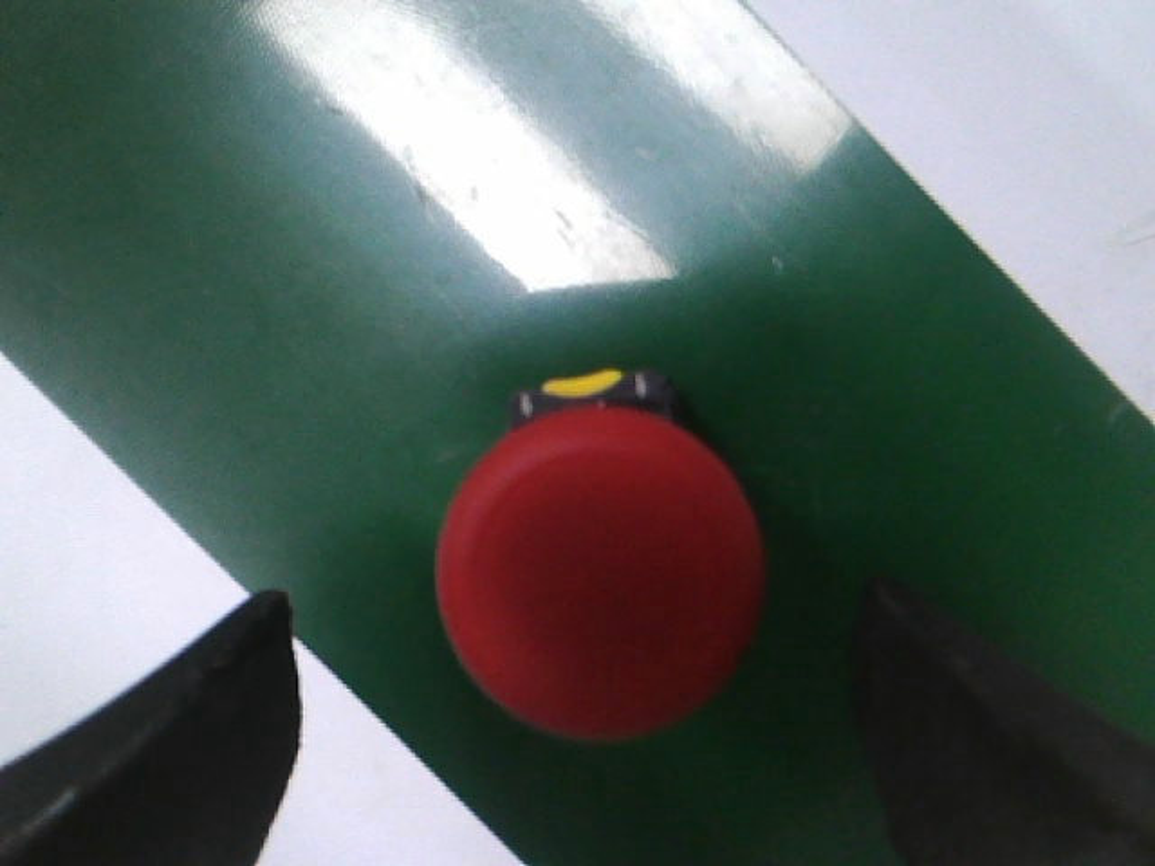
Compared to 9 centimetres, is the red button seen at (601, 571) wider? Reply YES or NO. NO.
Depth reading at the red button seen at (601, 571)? Its depth is about 11.1 centimetres.
